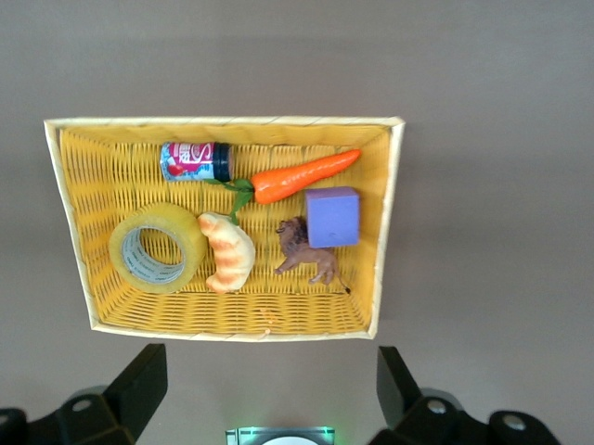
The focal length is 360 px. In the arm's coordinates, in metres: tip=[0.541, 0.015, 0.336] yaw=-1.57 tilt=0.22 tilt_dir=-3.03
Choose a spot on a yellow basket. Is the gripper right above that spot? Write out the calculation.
Yellow basket: pixel (104, 158)
Going straight down, the gripper lands at: (281, 192)
Error right in the picture ≈ -0.224 m
Error up in the picture ≈ 0.043 m
Picture right, in the arm's axes = (cos(yaw), sin(yaw)) = (cos(-1.57), sin(-1.57)) = (0.001, -1.000)
Picture up, in the arm's axes = (-sin(yaw), cos(yaw)) = (1.000, 0.001)
Move = error right × picture right + error up × picture up = -0.224 × (0.001, -1.000) + 0.043 × (1.000, 0.001) = (0.043, 0.224) m
Target = tip + move = (0.541, 0.015) + (0.043, 0.224) = (0.584, 0.239) m
Distance to move = √(0.043² + 0.224²) = 0.228 m
Lined up (within 0.02 m)? 0.228 ≥ 0.02, so no
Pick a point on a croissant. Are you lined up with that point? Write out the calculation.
Croissant: pixel (232, 245)
Going straight down, the gripper lands at: (281, 192)
Error right in the picture ≈ -0.064 m
Error up in the picture ≈ -0.066 m
Picture right, in the arm's axes = (cos(yaw), sin(yaw)) = (cos(-1.57), sin(-1.57)) = (0.001, -1.000)
Picture up, in the arm's axes = (-sin(yaw), cos(yaw)) = (1.000, 0.001)
Move = error right × picture right + error up × picture up = -0.064 × (0.001, -1.000) + (-0.066) × (1.000, 0.001) = (-0.066, 0.064) m
Target = tip + move = (0.541, 0.015) + (-0.066, 0.064) = (0.475, 0.079) m
Distance to move = √((-0.066)² + 0.064²) = 0.092 m
Lined up (within 0.02 m)? 0.092 ≥ 0.02, so no
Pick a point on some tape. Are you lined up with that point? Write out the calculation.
Tape: pixel (147, 273)
Going straight down, the gripper lands at: (281, 192)
Error right in the picture ≈ -0.180 m
Error up in the picture ≈ -0.106 m
Picture right, in the arm's axes = (cos(yaw), sin(yaw)) = (cos(-1.57), sin(-1.57)) = (0.001, -1.000)
Picture up, in the arm's axes = (-sin(yaw), cos(yaw)) = (1.000, 0.001)
Move = error right × picture right + error up × picture up = -0.180 × (0.001, -1.000) + (-0.106) × (1.000, 0.001) = (-0.106, 0.180) m
Target = tip + move = (0.541, 0.015) + (-0.106, 0.180) = (0.435, 0.195) m
Distance to move = √((-0.106)² + 0.180²) = 0.209 m
Lined up (within 0.02 m)? 0.209 ≥ 0.02, so no
